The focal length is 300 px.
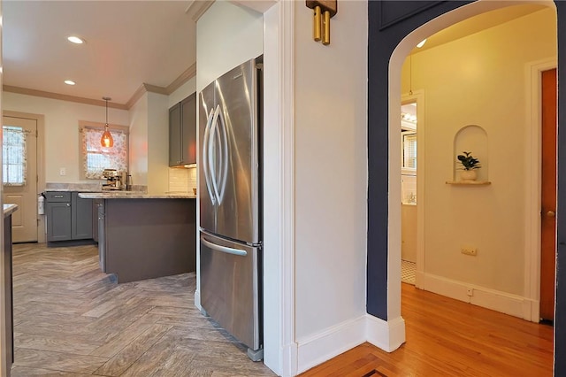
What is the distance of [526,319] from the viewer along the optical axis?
94.6 inches

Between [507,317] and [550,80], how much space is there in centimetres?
196

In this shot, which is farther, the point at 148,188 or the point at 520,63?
the point at 148,188

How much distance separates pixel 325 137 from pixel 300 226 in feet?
1.90

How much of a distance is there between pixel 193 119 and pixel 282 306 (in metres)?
3.22

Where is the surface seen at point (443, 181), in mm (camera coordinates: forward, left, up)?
(3016, -1635, 68)

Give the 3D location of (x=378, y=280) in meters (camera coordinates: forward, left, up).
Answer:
(2.03, -0.65, -0.63)

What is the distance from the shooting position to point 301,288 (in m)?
1.75

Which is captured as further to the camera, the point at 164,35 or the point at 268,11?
the point at 164,35

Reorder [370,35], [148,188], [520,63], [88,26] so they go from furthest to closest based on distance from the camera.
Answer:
[148,188] → [88,26] → [520,63] → [370,35]

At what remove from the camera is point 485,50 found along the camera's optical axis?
2.70 meters

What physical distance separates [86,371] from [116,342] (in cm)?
31

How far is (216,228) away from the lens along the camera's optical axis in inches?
83.6

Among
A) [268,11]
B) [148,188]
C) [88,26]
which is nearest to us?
[268,11]

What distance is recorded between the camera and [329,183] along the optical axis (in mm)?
1892

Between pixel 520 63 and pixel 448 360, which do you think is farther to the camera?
pixel 520 63

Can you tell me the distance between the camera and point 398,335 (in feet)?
6.50

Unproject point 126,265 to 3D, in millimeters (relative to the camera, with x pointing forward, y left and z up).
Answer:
(3236, 1707, -846)

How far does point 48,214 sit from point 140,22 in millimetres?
3856

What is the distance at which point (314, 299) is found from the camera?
182cm

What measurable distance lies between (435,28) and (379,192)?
1076mm

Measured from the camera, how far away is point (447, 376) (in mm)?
1659

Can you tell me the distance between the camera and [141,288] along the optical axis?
310cm
